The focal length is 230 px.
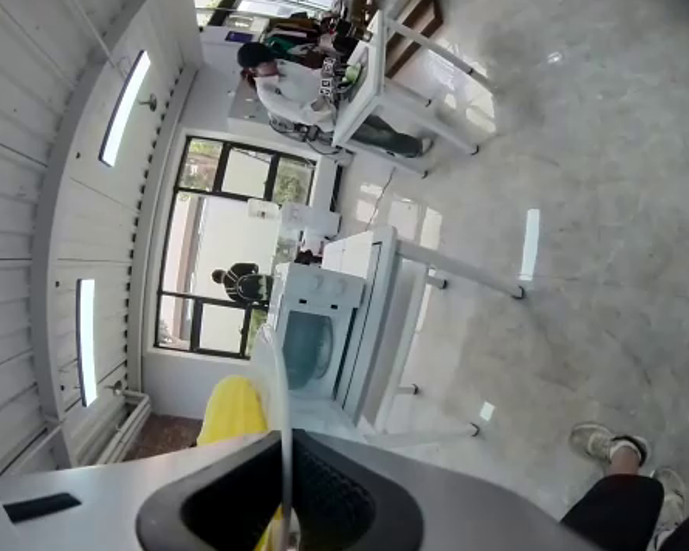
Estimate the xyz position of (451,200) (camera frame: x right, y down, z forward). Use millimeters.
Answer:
(730, -516, 1592)

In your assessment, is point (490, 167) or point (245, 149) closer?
point (490, 167)

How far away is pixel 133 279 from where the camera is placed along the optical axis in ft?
8.243

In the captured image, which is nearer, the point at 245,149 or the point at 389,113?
the point at 389,113

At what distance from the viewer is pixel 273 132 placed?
3.108m

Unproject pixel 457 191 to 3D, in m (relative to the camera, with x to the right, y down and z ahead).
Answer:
(0.761, -0.571, 1.554)

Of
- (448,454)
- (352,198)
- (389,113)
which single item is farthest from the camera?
(352,198)

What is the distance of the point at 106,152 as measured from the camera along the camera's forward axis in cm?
122.6

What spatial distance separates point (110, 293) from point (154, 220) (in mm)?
1252

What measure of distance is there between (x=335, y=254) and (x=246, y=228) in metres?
2.956

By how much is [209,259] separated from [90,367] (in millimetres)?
2353

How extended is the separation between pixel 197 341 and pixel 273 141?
3419mm

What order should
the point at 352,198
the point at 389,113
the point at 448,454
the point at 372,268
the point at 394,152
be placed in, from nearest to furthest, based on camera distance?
the point at 372,268 → the point at 448,454 → the point at 394,152 → the point at 389,113 → the point at 352,198

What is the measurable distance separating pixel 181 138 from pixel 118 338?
3.172 metres

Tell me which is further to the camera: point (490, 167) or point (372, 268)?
point (490, 167)

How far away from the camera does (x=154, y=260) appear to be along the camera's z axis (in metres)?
2.745

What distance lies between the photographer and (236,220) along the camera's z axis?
11.333 feet

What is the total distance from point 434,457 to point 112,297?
3674mm

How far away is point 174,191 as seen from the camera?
3.033 meters

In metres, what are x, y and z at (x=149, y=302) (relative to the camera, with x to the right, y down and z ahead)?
(-2.853, 0.307, 2.704)

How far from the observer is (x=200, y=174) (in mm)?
3196

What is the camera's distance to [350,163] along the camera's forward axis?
3528 mm

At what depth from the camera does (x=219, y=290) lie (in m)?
3.361
